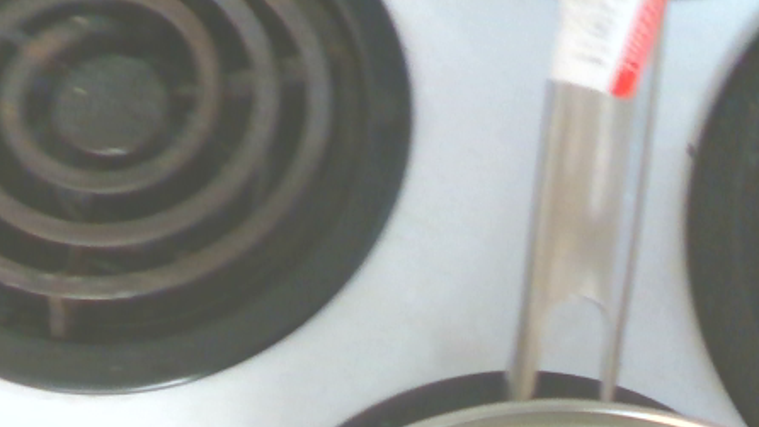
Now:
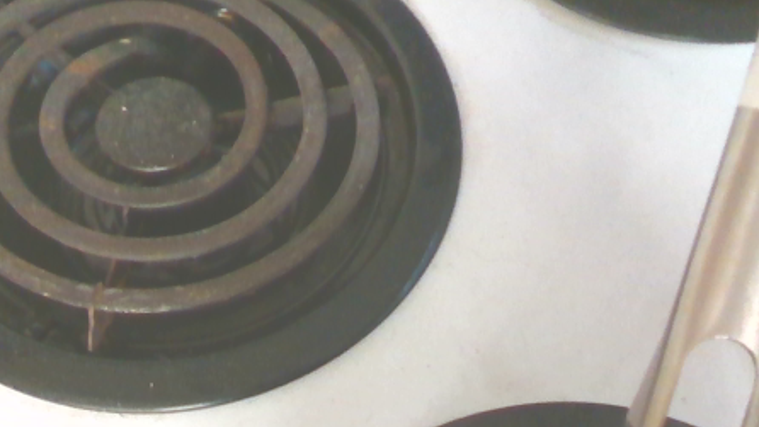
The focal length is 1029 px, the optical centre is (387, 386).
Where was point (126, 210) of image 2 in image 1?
[86, 195]
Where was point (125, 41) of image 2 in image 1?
[79, 20]
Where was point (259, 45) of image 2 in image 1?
[210, 16]
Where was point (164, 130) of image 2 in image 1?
[119, 110]
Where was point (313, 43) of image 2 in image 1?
[264, 12]
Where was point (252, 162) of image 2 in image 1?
[206, 141]
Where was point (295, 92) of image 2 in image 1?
[247, 66]
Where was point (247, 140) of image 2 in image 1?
[200, 119]
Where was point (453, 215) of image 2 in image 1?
[404, 186]
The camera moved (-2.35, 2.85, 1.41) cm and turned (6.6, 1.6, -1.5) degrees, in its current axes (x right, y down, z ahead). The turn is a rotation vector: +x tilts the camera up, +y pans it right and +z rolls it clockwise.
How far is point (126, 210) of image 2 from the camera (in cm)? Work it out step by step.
Same point in image 1: (86, 195)
Lens distortion: small
Without the rotation = (86, 195) rotated by (-6.6, -1.6, 1.5) degrees = (63, 306)
Parallax in y = 306 - 210 = 96 px
Pixels from centre = 306 - 386 = -80 px
Depth = (focal length × move down - pixels from centre × move ahead) / parallax = (1029 × 2.85 - (-80) × 1.41) / 96 = (2932.65 - (-112.8)) / 96 = 3045.45 / 96 = 31.7 cm
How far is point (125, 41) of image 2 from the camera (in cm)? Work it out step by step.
Same point in image 1: (79, 20)
Lens distortion: small
Without the rotation = (79, 20) rotated by (-6.6, -1.6, 1.5) degrees = (66, 138)
Parallax in y = 138 - 41 = 97 px
Pixels from centre = 138 - 386 = -248 px
Depth = (focal length × move down - pixels from centre × move ahead) / parallax = (1029 × 2.85 - (-248) × 1.41) / 97 = (2932.65 - (-349.68)) / 97 = 3282.33 / 97 = 33.8 cm
